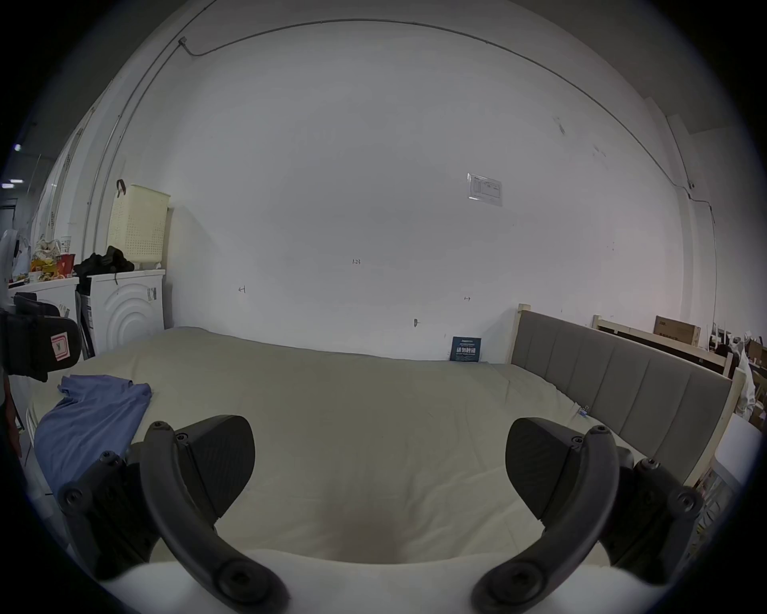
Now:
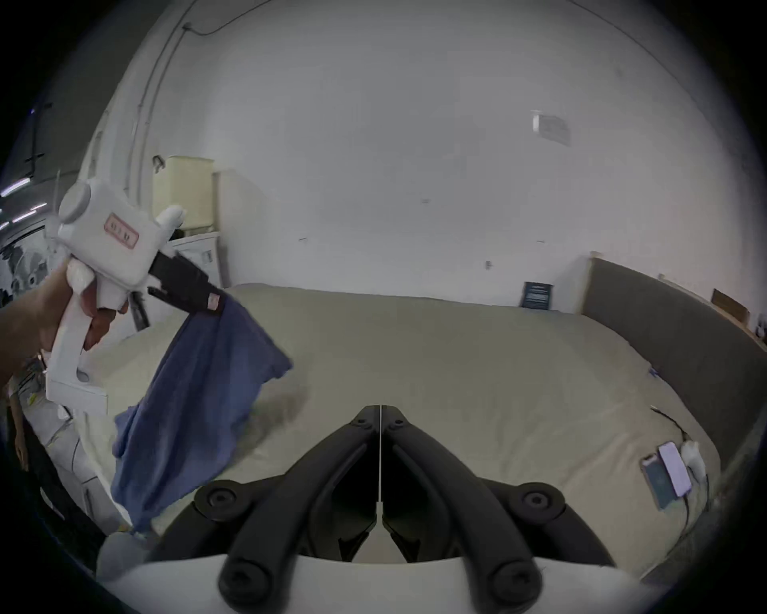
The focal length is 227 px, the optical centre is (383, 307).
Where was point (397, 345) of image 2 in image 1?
[320, 402]
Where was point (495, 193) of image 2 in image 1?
[425, 254]
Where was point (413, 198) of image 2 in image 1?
[347, 257]
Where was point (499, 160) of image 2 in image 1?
[432, 223]
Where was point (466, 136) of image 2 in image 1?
[403, 199]
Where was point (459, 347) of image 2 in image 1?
[379, 404]
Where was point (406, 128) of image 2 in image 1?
[348, 188]
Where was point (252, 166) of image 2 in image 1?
[204, 208]
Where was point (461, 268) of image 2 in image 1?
[390, 326]
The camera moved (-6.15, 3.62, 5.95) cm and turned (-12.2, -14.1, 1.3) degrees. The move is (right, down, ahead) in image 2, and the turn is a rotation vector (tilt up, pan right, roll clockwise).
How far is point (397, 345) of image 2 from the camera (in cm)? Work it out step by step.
Same point in image 1: (320, 402)
Lens distortion: too large to triangulate
Depth ≈ 65.6 cm
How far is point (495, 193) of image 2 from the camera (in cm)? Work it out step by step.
Same point in image 1: (425, 254)
Lens distortion: too large to triangulate
Depth ≈ 91.9 cm
